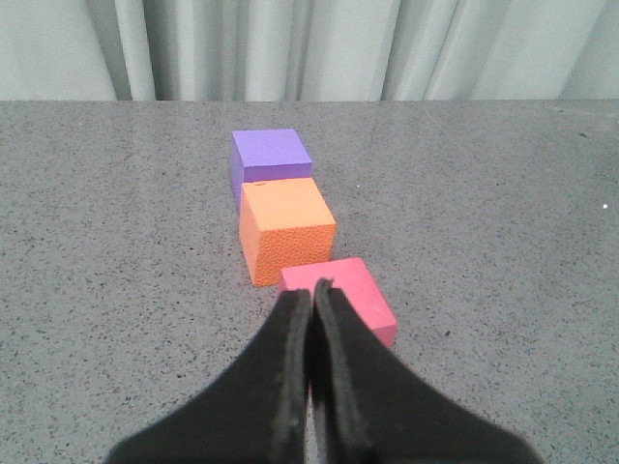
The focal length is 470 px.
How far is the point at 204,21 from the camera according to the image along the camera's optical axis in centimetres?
57.7

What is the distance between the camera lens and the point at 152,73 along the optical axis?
594 millimetres

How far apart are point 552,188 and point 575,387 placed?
0.269 metres

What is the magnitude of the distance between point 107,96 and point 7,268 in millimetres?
289

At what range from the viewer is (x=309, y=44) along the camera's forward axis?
2.108 feet

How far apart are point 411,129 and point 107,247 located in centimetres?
39.9

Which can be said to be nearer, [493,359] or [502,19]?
[493,359]

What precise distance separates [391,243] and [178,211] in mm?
197

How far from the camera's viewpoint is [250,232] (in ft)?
1.214

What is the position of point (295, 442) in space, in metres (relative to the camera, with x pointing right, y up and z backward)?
(-0.002, -0.033, -0.067)

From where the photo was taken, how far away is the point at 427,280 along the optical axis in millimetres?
400

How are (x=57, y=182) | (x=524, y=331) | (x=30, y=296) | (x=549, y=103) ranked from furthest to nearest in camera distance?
1. (x=549, y=103)
2. (x=57, y=182)
3. (x=524, y=331)
4. (x=30, y=296)

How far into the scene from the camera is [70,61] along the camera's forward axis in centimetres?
54.5

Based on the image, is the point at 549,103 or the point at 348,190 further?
the point at 549,103

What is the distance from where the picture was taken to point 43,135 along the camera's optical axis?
0.503 meters

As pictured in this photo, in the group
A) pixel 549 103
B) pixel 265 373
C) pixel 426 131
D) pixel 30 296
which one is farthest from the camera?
pixel 549 103

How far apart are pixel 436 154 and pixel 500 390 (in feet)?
1.029

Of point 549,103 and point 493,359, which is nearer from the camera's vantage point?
point 493,359

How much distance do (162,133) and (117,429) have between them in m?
0.340

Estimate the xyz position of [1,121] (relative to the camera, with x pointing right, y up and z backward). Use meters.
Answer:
(-0.333, 0.096, -0.515)

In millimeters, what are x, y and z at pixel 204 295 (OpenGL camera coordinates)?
(-80, -64, -360)

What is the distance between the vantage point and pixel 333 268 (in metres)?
0.315

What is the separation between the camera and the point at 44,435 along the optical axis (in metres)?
0.268
